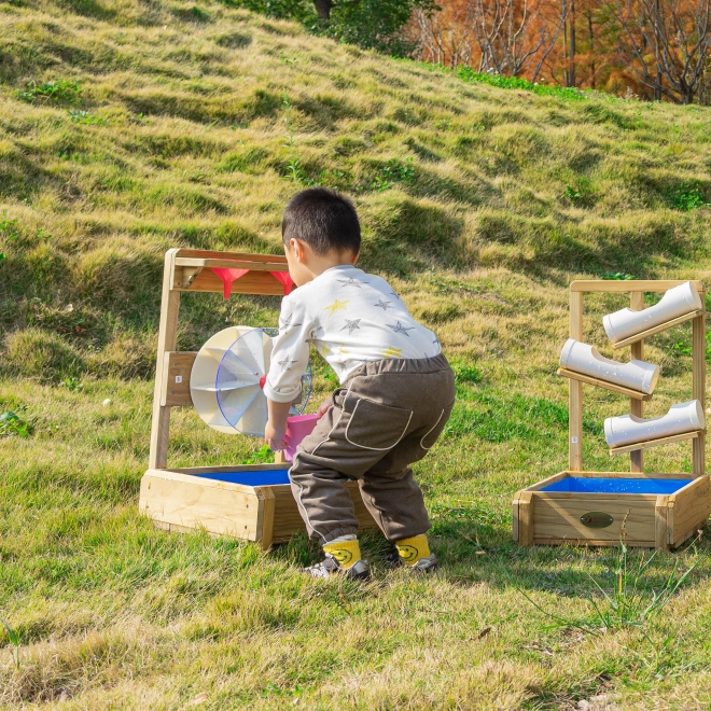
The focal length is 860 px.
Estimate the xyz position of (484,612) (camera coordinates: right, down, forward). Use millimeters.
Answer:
(447, 892, 2971)

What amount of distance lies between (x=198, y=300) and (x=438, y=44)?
88.4 ft

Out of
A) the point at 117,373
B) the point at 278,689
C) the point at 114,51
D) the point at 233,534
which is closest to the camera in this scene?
the point at 278,689

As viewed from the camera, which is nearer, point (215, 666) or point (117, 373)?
point (215, 666)

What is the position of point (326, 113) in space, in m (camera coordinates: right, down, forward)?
(-0.42, -3.56, 12.60)

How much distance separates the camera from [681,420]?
4207 mm

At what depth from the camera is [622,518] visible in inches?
155

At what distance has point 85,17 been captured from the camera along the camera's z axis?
14359 millimetres

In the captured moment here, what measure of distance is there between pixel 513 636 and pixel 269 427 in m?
1.38

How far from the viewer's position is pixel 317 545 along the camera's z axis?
12.2ft

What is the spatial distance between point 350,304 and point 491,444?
2.91m

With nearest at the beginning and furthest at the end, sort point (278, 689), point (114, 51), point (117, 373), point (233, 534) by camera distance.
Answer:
point (278, 689)
point (233, 534)
point (117, 373)
point (114, 51)

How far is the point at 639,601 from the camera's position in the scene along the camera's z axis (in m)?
2.96

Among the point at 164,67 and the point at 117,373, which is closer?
the point at 117,373

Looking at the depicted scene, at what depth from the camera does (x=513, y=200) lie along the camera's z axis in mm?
11789

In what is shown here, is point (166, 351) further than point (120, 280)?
No

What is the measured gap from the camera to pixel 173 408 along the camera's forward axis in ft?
20.3

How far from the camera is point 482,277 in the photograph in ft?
32.3

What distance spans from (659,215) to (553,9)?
19308mm

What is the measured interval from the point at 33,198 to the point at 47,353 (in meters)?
2.53

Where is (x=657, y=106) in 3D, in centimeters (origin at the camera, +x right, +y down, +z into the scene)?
(680, -561, 1925)

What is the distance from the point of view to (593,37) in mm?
29922

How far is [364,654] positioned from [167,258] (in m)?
2.33
